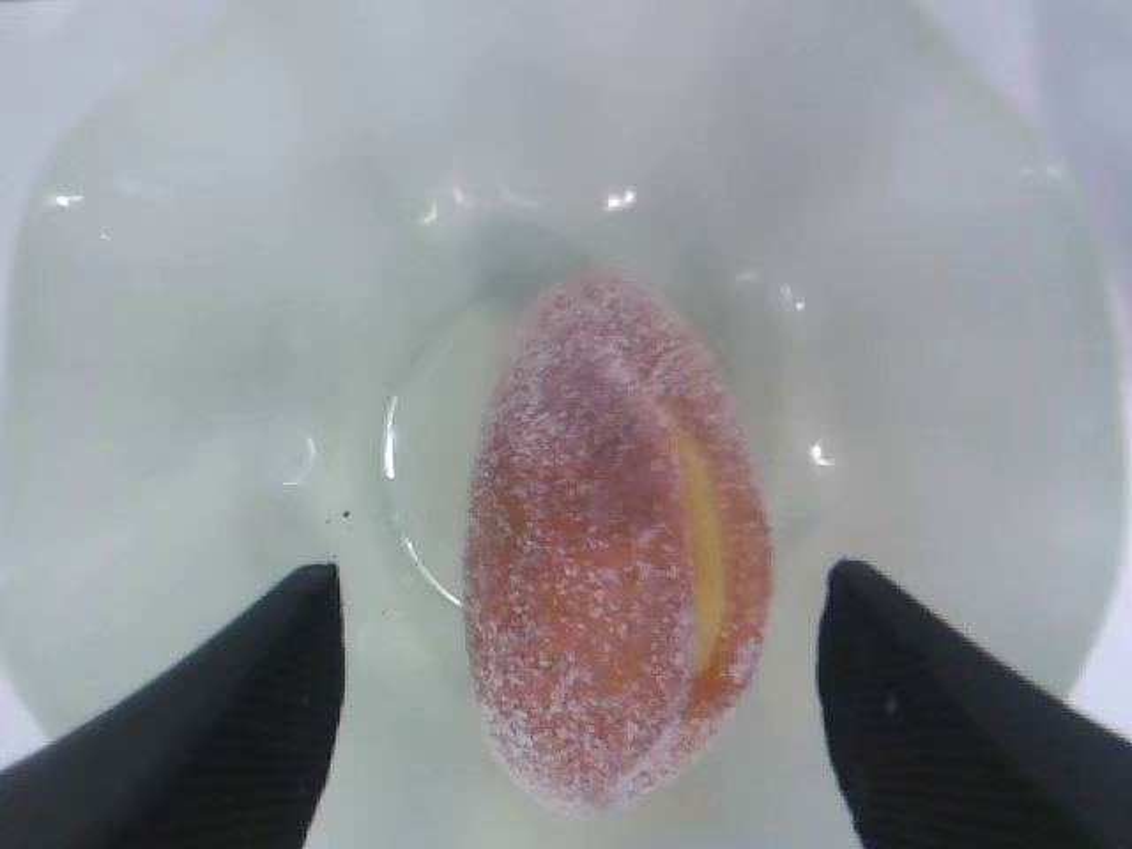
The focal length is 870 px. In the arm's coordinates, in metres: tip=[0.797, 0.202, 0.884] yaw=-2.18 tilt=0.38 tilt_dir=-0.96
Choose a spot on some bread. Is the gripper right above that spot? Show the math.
Bread: at (611, 529)
Where the gripper would land: (549, 562)
Offset right in the image ≈ 0.012 m
Offset up in the image ≈ 0.006 m
Image right, in the arm's axes = (cos(yaw), sin(yaw)) = (cos(-2.18), sin(-2.18)) = (-0.572, -0.820)
Image up, in the arm's axes = (-sin(yaw), cos(yaw)) = (0.820, -0.572)
Move = offset right × image right + offset up × image up = 0.012 × (-0.572, -0.820) + 0.006 × (0.820, -0.572) = (-0.002, -0.013) m
Goal = tip + move = (0.797, 0.202) + (-0.002, -0.013) = (0.795, 0.189) m
Length of the move = √((-0.002)² + (-0.013)²) = 0.013 m
Lined up (within 0.02 m)? 0.013 < 0.02, so yes
